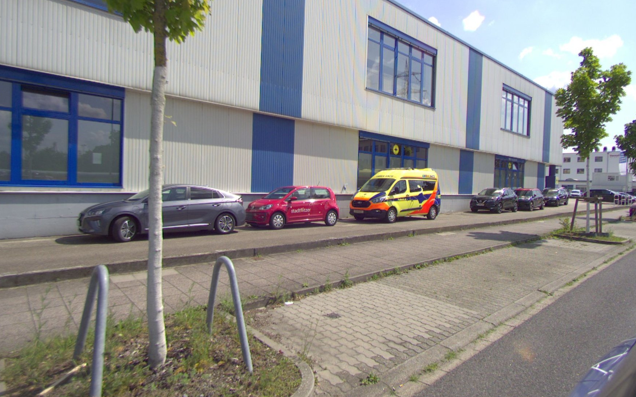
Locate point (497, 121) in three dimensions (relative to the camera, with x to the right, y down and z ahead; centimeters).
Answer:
(1323, -547, 2668)

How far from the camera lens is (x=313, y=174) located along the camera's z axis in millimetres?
15617

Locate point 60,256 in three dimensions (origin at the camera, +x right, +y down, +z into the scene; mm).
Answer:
(-5022, 1080, 6999)

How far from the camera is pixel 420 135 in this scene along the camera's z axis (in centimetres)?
2018

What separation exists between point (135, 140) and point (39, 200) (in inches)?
115

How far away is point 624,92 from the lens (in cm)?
1134

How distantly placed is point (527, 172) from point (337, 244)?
30138mm

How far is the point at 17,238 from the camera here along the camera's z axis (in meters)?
9.08

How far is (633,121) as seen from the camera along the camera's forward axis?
21.1 meters

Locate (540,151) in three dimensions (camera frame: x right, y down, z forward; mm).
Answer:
(19942, -4045, 32665)

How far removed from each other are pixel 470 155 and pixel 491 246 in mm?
17602

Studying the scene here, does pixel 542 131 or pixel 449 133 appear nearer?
pixel 449 133

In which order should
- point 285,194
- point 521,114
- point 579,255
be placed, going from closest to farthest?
point 579,255, point 285,194, point 521,114

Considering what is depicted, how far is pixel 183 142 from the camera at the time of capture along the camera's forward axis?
11839mm

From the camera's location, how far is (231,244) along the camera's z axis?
8.80 m

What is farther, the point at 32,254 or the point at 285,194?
the point at 285,194

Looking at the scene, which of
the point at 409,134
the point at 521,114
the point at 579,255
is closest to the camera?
the point at 579,255

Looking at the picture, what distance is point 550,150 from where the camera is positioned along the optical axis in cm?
3464

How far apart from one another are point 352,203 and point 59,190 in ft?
34.6

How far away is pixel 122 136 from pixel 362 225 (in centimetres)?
864

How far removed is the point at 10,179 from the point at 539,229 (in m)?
16.1

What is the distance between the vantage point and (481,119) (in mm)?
24868

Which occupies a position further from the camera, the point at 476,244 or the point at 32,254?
the point at 476,244
